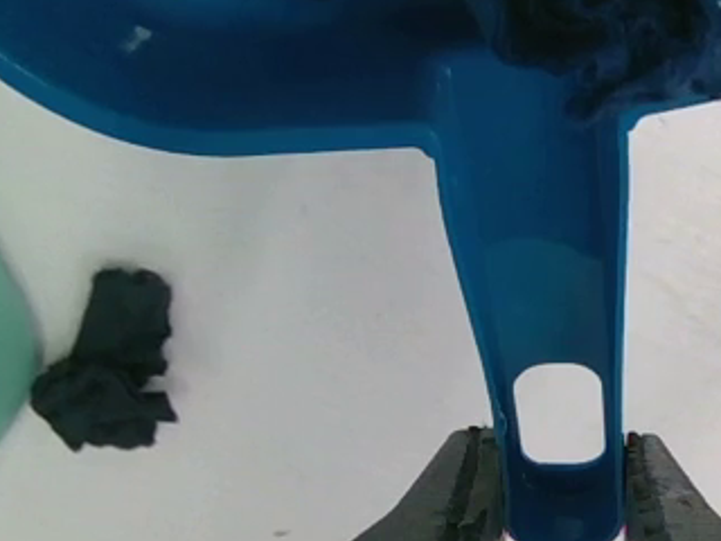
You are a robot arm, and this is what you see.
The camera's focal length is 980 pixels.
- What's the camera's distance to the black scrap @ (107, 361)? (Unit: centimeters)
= 36.1
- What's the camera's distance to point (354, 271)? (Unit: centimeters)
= 34.1
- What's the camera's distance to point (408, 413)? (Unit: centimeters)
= 35.9
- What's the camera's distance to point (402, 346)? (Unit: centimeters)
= 34.8
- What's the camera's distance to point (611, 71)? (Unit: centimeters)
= 10.1
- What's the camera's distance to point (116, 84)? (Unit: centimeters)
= 11.3
